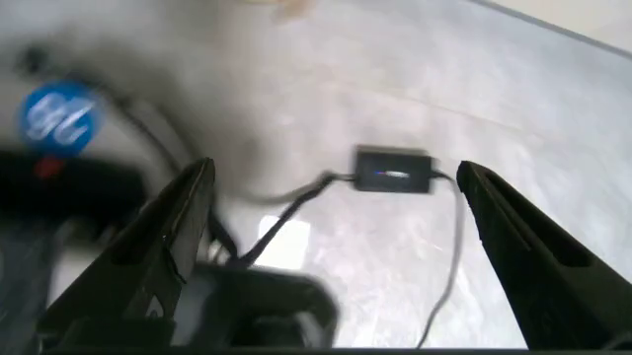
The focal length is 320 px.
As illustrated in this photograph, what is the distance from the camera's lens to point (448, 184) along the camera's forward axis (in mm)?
861

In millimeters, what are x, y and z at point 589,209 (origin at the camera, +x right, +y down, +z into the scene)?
(848, 104, 993)

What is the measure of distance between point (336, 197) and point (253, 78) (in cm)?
34.7

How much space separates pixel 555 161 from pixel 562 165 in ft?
0.093

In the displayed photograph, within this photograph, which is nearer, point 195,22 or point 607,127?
point 195,22

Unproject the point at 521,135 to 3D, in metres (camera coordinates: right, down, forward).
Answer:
(0.589, -0.115, 0.914)

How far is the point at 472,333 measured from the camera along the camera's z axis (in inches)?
37.66

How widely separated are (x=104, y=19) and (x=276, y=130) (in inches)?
16.17

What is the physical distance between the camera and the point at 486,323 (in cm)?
96.0

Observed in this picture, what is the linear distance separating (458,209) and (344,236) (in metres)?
0.327

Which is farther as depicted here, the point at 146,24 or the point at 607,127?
the point at 607,127

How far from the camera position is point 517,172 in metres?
0.933

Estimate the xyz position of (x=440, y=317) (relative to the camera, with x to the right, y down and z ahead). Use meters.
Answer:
(0.365, 0.407, 0.931)

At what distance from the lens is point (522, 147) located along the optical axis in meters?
0.921

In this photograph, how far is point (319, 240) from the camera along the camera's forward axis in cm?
83.3

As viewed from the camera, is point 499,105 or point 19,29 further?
point 499,105

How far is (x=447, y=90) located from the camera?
85.1 centimetres

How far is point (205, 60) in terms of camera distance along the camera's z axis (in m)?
0.699

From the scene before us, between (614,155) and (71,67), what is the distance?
1440mm

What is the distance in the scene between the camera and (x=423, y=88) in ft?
2.772

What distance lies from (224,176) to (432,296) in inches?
26.05
